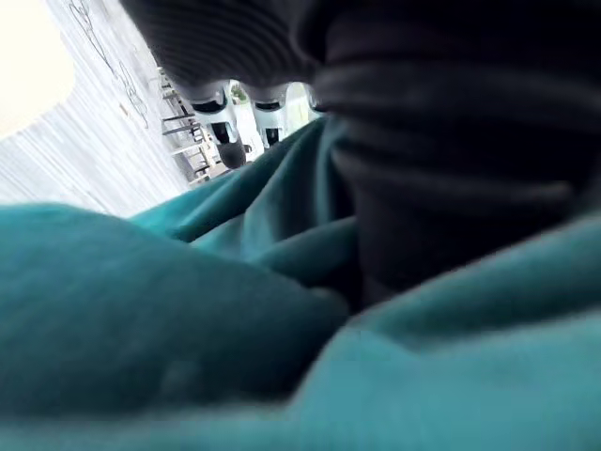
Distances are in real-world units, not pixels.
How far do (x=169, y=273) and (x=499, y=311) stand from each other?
55mm

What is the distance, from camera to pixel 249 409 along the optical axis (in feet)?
0.130

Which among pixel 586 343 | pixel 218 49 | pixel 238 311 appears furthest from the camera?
pixel 218 49

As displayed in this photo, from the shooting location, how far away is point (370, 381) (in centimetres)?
4.5

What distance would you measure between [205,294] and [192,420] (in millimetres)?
18

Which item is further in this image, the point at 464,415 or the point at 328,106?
the point at 328,106

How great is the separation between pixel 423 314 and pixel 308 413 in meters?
0.027

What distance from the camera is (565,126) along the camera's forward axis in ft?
0.160

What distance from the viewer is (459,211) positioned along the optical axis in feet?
0.138

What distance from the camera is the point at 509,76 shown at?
0.048m

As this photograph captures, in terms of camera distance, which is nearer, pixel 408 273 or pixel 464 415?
pixel 464 415

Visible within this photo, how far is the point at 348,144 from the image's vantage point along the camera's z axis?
0.068m

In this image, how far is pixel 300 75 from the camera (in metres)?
0.077

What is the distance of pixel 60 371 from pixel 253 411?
23 millimetres

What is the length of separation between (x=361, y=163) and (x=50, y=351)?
62 millimetres

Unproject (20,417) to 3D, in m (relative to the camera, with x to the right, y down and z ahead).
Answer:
(-0.032, 0.020, 0.031)

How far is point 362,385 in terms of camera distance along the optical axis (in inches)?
1.79

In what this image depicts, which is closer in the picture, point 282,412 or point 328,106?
point 282,412

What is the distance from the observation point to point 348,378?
0.046 meters

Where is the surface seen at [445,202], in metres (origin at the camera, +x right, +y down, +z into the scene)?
(0.020, -0.005, 0.041)

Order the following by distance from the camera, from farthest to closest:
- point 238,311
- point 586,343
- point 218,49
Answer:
point 218,49 > point 238,311 > point 586,343

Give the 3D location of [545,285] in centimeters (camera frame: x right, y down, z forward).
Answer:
(4.1, 0.9, 4.9)

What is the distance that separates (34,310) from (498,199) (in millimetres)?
65
